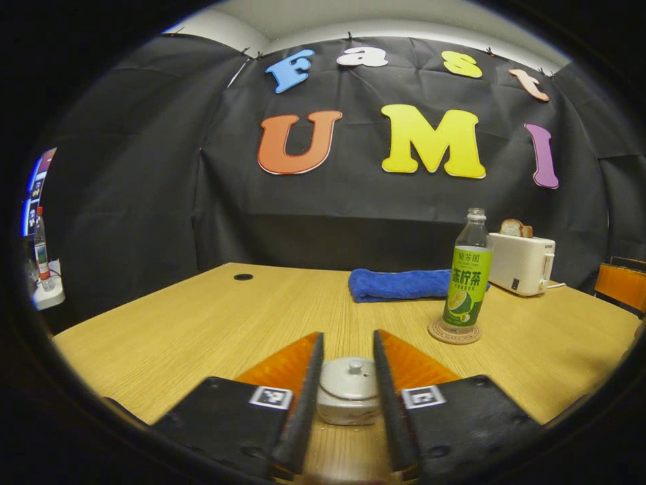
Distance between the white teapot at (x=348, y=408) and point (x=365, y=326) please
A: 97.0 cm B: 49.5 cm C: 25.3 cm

C: 25.3 cm

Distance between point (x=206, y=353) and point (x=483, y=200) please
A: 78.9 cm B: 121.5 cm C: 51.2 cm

A: 78.9 cm

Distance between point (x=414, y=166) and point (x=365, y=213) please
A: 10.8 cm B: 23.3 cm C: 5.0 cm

B: 23.3 cm

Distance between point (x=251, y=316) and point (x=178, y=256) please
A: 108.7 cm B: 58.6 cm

B: 58.6 cm

